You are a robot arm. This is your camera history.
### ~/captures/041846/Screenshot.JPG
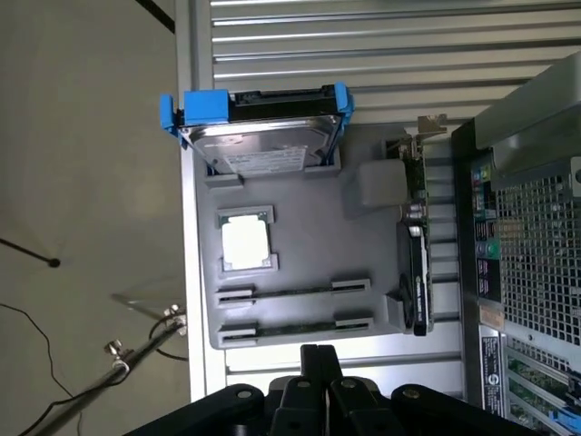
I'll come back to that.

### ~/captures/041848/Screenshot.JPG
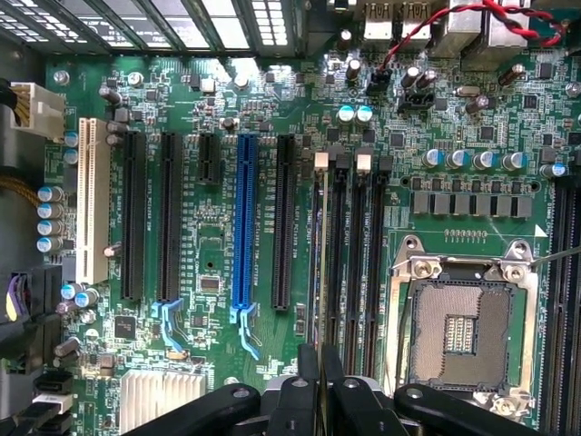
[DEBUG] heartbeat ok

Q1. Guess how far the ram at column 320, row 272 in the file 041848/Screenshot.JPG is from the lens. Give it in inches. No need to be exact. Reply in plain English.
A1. I'd estimate 7 inches.

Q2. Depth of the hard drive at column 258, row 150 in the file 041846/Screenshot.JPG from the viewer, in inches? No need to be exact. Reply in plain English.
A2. About 10 inches.

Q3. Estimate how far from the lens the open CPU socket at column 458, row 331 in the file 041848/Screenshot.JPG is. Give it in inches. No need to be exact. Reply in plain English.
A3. Somewhere near 7 inches.

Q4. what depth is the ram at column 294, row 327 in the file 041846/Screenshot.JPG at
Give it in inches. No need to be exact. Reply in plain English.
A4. Somewhere near 14 inches.

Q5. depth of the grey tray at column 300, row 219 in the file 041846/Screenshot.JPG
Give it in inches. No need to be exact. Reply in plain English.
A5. 14 inches or so.

